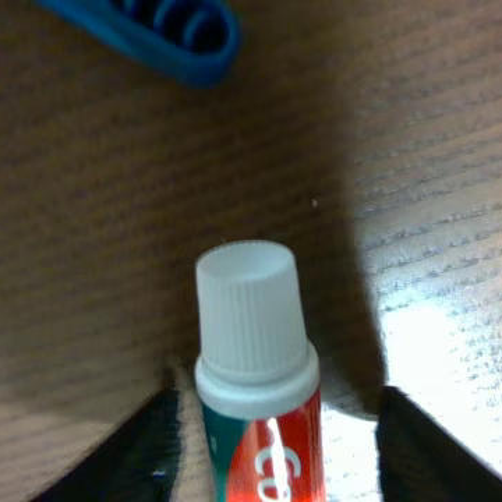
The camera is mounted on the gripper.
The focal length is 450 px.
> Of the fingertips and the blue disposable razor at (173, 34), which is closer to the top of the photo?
the blue disposable razor at (173, 34)
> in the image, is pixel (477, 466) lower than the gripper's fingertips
yes
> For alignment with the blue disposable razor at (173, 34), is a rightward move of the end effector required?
no
